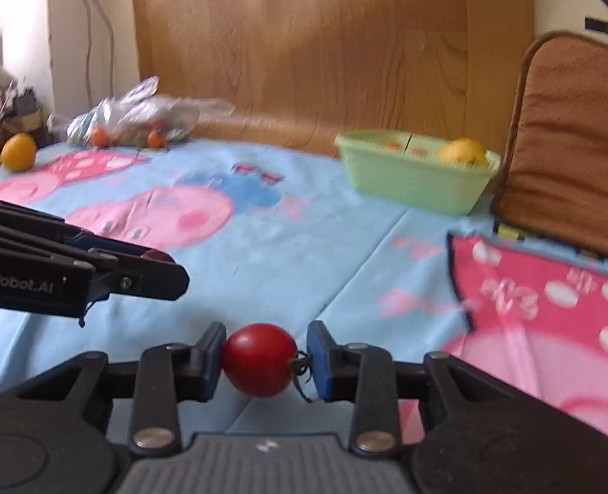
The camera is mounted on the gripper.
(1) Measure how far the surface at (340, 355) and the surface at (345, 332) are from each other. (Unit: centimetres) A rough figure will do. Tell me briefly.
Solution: Close to 10cm.
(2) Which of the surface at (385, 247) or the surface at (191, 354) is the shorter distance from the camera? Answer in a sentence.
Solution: I'd say the surface at (191, 354).
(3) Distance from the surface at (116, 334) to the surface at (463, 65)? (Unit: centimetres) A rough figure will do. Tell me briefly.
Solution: approx 48cm
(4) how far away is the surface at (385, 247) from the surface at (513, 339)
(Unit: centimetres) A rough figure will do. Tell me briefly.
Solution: About 12cm.
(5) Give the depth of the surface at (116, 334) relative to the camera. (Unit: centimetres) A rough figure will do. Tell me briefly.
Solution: 18cm from the camera.
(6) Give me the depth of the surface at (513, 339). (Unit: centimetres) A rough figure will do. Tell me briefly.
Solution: Maybe 18cm.
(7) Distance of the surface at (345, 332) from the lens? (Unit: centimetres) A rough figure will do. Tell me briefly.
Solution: Roughly 19cm from the viewpoint.
